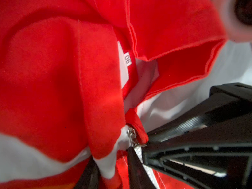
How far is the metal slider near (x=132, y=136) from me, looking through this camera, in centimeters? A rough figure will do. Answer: Its depth is about 9cm.
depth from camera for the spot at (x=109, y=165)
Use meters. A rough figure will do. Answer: Roughly 0.08m.
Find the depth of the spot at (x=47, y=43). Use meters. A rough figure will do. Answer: Estimated at 0.06m.
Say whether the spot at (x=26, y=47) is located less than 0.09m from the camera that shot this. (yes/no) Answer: yes
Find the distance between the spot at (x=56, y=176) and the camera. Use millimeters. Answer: That's 77mm.
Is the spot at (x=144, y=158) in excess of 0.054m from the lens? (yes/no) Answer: yes
